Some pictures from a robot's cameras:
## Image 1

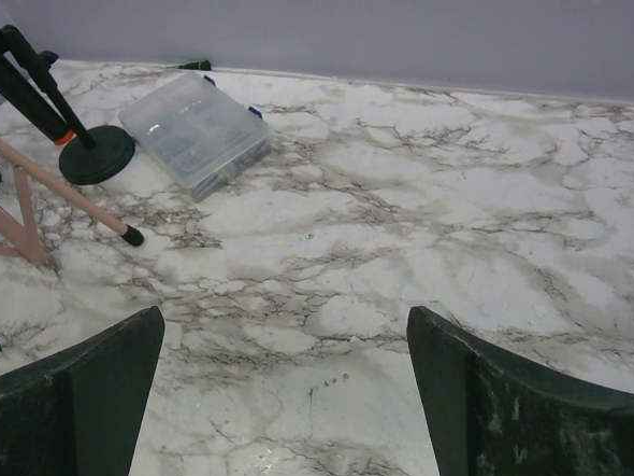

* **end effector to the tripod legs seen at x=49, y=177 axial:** 25.1 centimetres
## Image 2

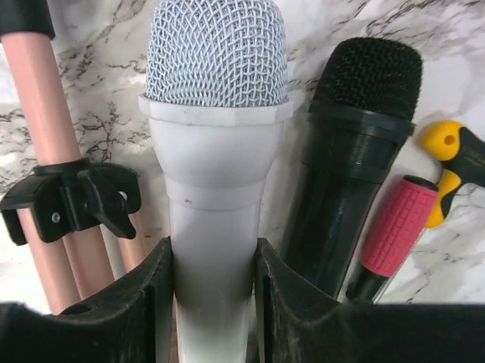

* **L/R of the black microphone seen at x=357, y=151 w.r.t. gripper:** right
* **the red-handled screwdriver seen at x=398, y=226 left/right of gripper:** right
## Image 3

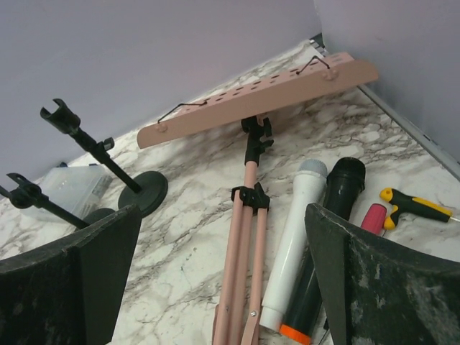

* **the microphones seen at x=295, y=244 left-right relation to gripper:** right
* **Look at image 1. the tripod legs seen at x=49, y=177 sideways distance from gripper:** left: 24.1 centimetres
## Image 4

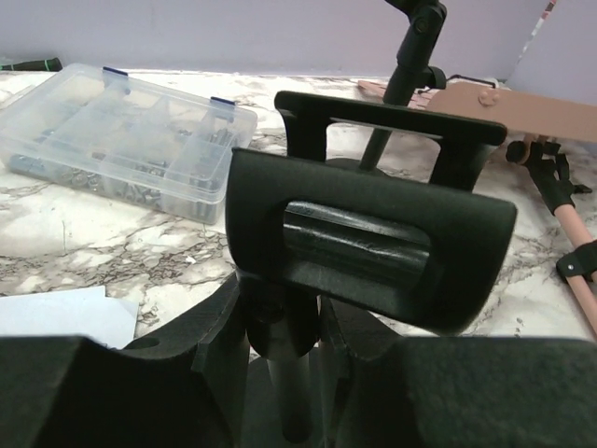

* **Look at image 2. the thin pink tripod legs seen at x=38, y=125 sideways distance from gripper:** left: 8.0 centimetres
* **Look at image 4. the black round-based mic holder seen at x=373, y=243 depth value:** 7.5 centimetres
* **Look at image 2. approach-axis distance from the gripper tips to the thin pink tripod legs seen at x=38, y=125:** 3.7 centimetres
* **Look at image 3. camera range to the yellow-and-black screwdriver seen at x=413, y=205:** 34.1 centimetres
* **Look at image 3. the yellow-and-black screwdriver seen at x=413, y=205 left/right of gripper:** right
